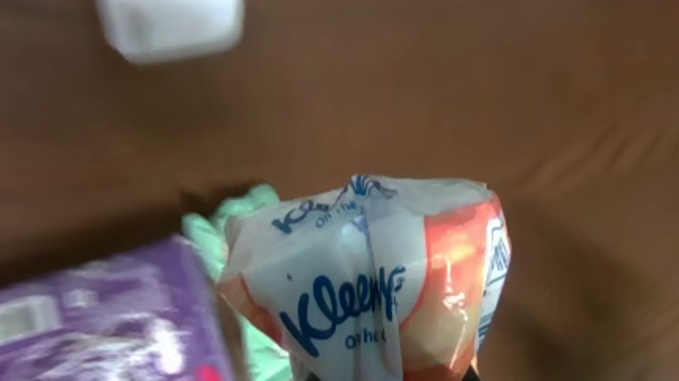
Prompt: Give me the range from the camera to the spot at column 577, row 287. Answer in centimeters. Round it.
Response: 45cm.

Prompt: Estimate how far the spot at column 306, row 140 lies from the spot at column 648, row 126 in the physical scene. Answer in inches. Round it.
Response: Looks like 16in.

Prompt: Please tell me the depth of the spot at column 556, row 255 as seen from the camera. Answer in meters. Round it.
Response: Close to 0.45m.

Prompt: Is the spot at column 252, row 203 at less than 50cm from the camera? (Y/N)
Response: Y

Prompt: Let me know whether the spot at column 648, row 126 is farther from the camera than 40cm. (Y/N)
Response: Y

